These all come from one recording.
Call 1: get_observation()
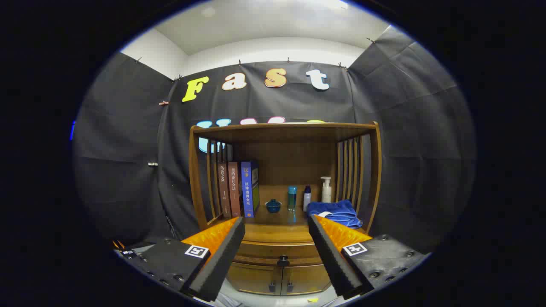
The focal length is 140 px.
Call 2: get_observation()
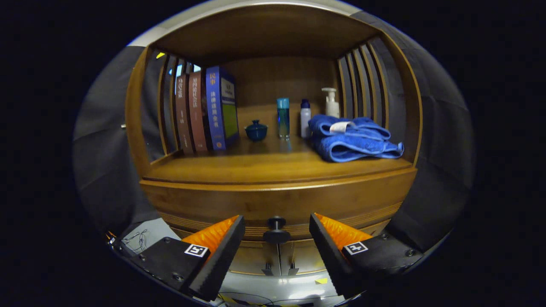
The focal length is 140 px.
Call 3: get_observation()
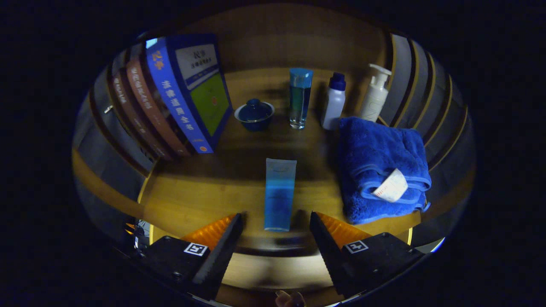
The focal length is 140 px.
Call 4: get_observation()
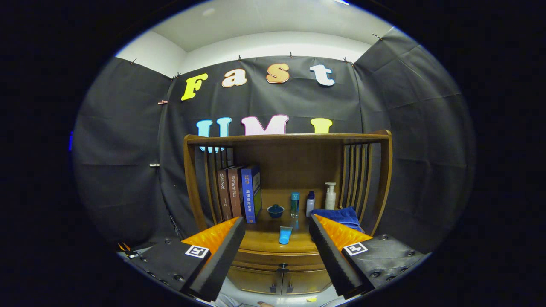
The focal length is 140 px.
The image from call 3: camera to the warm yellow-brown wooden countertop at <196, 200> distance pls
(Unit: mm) It's about 185 millimeters away.
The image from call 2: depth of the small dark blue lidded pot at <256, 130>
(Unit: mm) I'd say 380 millimeters.
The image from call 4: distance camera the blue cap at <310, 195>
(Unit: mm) 558 millimeters.
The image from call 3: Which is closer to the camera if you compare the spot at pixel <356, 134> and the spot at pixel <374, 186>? The closer one is the spot at pixel <374, 186>.
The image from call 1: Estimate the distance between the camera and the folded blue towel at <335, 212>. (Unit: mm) It's roughly 412 millimeters from the lens.
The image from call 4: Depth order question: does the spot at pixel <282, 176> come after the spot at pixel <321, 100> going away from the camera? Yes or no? no
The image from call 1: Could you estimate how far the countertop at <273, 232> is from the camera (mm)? 407 millimeters.
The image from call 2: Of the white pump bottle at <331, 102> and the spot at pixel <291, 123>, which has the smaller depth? The white pump bottle at <331, 102> is closest.
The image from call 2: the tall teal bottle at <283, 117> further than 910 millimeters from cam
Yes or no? no
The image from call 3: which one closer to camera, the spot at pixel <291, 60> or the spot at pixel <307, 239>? The spot at pixel <307, 239> is closer.
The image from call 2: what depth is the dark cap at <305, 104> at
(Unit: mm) Estimated at 378 millimeters.
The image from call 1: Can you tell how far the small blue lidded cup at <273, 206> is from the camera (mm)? Looks like 570 millimeters.
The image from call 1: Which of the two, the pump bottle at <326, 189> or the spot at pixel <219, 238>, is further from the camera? The pump bottle at <326, 189> is more distant.
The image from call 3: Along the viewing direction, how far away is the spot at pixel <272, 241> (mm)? About 148 millimeters.
